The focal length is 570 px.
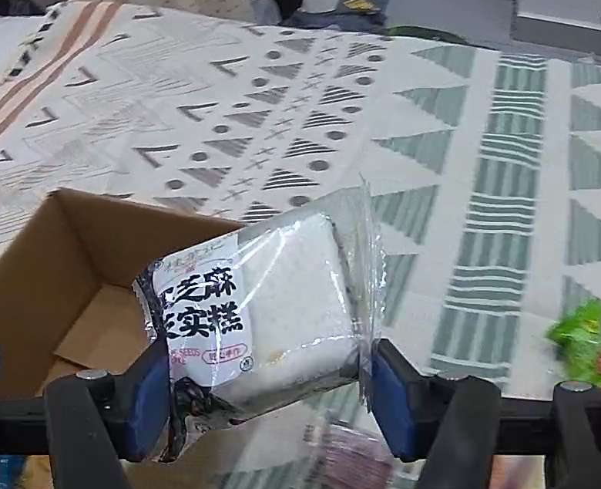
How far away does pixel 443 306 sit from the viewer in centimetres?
38.5

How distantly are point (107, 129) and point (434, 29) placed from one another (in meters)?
1.221

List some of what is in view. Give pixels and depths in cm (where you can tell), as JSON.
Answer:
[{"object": "woven cotton blanket", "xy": [528, 135], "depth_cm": 49.6}, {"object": "clear plastic pack", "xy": [259, 312]}]

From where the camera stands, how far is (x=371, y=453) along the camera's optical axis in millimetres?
297

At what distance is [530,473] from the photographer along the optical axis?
270 mm

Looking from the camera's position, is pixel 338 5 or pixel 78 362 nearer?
pixel 78 362

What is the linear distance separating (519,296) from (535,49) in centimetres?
129.7

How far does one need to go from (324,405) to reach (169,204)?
0.239 metres

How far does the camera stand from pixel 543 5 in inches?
55.57

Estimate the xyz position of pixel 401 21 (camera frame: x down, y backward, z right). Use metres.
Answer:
(-0.650, -1.582, 0.303)

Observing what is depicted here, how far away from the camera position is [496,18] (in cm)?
155.6

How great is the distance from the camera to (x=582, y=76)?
1.802 ft

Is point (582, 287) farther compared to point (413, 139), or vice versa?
point (413, 139)

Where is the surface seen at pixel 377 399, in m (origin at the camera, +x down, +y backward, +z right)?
(0.033, -0.117, 0.016)

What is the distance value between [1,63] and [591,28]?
1425 millimetres

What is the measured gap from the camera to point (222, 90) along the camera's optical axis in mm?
617

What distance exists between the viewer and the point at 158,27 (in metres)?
0.716

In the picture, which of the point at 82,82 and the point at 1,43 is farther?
the point at 1,43
